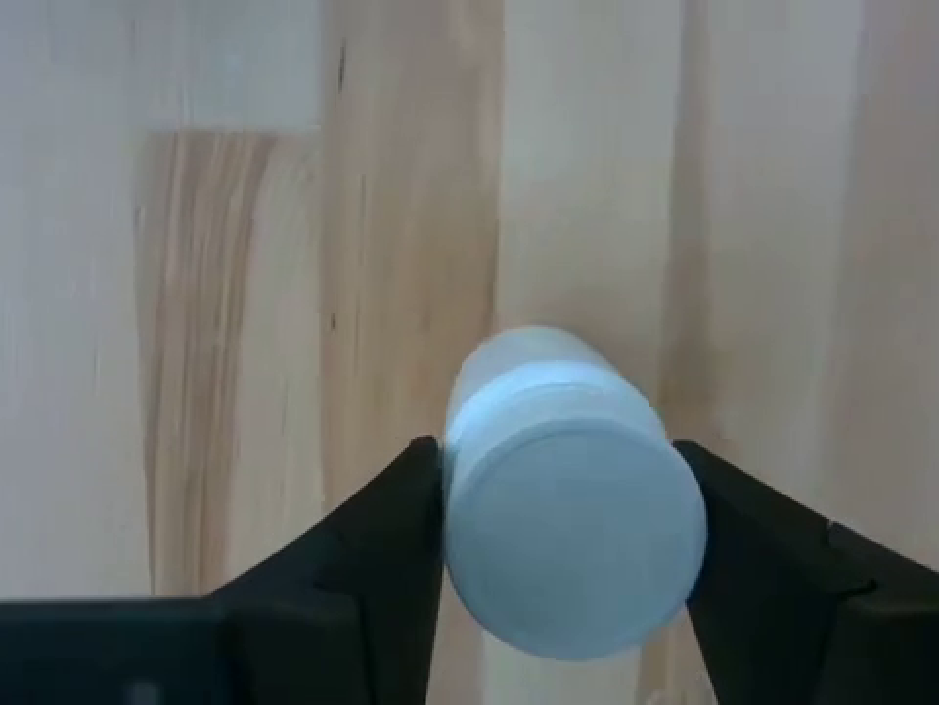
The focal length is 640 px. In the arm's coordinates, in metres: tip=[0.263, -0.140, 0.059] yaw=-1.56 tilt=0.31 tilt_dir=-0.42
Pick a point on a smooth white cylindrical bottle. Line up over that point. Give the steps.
Smooth white cylindrical bottle: pixel (570, 508)
Spot straight below the gripper: (556, 469)
Offset right in the picture: about -0.004 m
Offset up in the picture: about 0.001 m
Picture right, in the arm's axes = (cos(yaw), sin(yaw)) = (cos(-1.56), sin(-1.56)) = (0.011, -1.000)
Picture up, in the arm's axes = (-sin(yaw), cos(yaw)) = (1.000, 0.011)
Move = offset right * picture right + offset up * picture up = -0.004 * (0.011, -1.000) + 0.001 * (1.000, 0.011) = (0.001, 0.004) m
New position = tip + move = (0.263, -0.140) + (0.001, 0.004) = (0.264, -0.136) m
Distance to move = sqrt(0.001^2 + 0.004^2) = 0.004 m
Lined up to begin with (within 0.02 m)? 0.004 < 0.02, so yes
